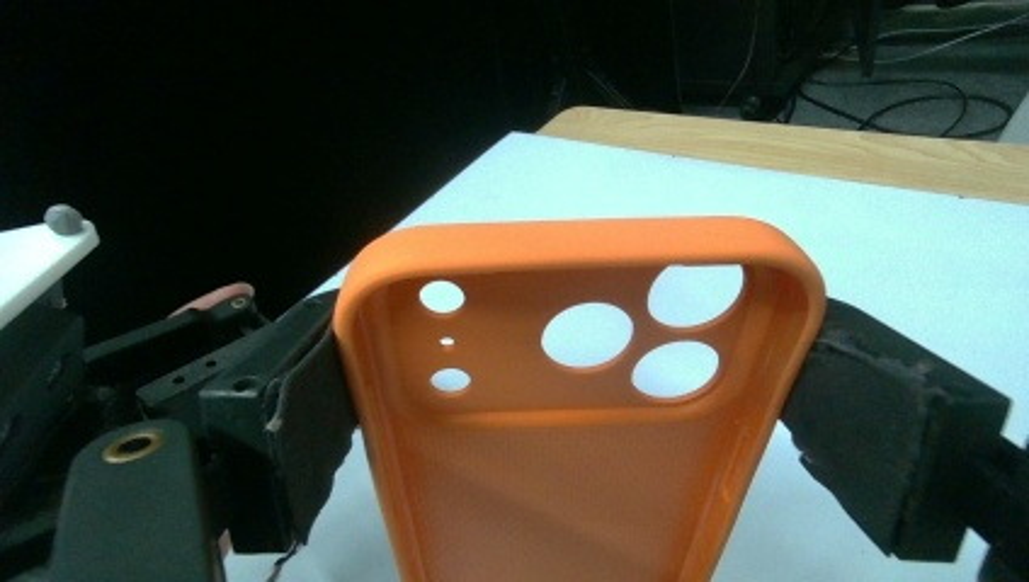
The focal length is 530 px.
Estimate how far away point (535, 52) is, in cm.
144.8
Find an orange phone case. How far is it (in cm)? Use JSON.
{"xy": [561, 471], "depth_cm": 9.9}
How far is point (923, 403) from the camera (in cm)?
6.2
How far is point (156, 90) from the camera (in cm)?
77.7
